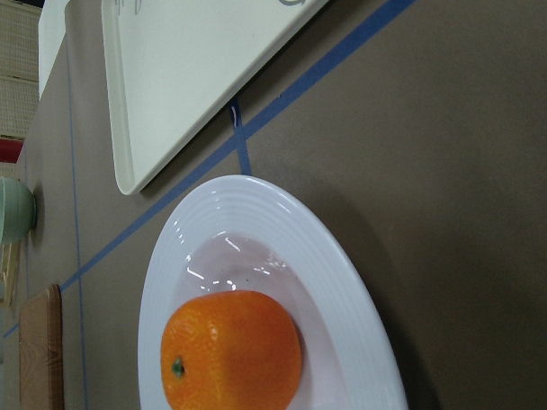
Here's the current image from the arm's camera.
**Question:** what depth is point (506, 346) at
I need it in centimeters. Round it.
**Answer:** Close to 14 cm.

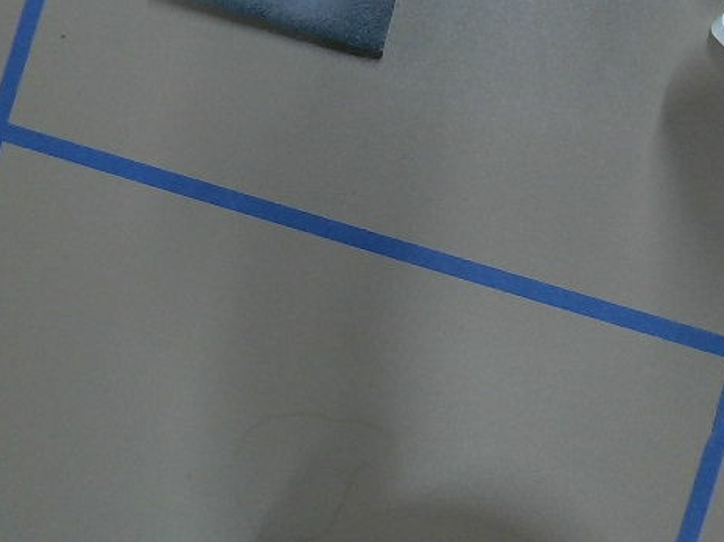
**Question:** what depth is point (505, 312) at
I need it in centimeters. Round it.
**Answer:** Close to 36 cm.

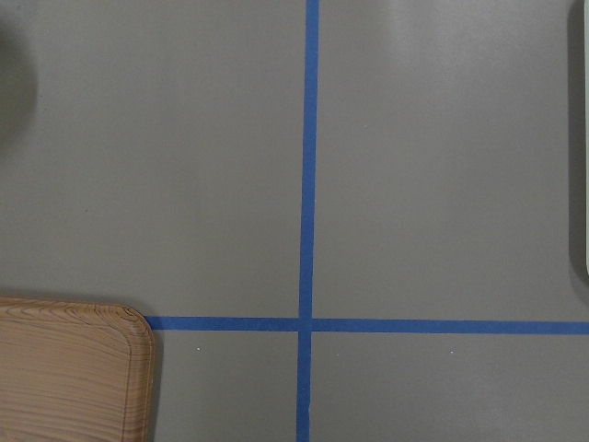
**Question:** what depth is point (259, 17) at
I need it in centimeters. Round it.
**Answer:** Close to 33 cm.

